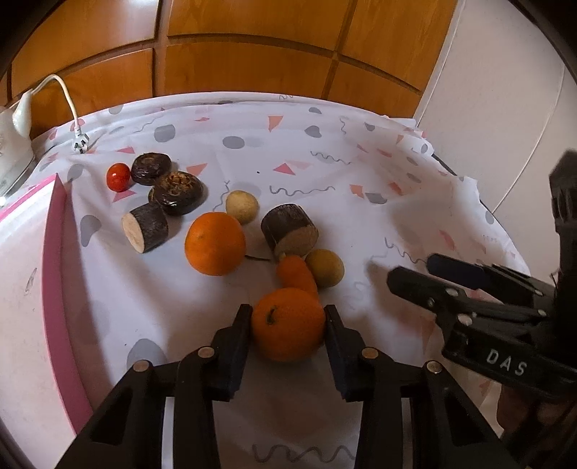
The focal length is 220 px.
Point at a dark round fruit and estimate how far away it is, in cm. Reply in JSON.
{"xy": [149, 166], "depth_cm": 17.2}
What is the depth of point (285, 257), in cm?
14.7
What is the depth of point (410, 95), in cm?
49.8
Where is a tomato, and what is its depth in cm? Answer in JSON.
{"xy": [119, 173], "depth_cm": 15.8}
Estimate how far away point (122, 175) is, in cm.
16.1
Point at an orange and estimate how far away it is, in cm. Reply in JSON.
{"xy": [215, 245], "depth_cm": 12.4}
